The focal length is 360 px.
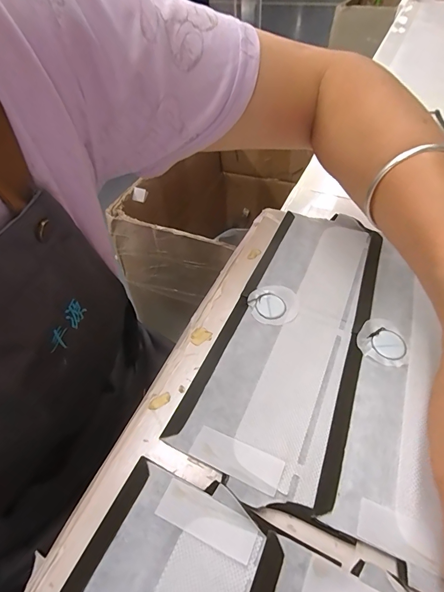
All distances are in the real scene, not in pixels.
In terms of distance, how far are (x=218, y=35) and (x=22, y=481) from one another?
0.349 m

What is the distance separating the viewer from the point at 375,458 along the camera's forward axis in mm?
195

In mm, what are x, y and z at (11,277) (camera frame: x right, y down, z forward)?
(-113, -10, 192)

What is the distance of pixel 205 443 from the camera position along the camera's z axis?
20.2 cm

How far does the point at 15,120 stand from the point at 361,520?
273 mm

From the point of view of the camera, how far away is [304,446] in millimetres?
201

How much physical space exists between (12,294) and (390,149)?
23.4 centimetres

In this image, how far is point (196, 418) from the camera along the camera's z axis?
0.211 metres

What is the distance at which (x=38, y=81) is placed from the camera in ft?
0.623

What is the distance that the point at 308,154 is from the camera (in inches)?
26.60

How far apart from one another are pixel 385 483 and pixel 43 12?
298 mm

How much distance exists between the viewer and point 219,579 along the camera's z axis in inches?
6.38

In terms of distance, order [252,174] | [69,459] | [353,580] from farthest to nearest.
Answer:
1. [252,174]
2. [69,459]
3. [353,580]

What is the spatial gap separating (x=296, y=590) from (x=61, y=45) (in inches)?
11.36

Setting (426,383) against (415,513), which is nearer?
(415,513)

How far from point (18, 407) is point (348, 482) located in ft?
0.661

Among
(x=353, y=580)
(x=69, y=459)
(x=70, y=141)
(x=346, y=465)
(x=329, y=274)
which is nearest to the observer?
(x=353, y=580)

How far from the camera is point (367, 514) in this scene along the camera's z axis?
0.176m

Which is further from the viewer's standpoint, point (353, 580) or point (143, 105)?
point (143, 105)

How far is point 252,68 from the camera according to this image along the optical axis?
0.773ft

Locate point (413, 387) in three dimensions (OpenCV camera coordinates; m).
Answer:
(0.117, 0.056, 0.219)

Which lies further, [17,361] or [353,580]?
[17,361]

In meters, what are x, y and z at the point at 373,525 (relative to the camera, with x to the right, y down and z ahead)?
(0.073, 0.111, 0.172)
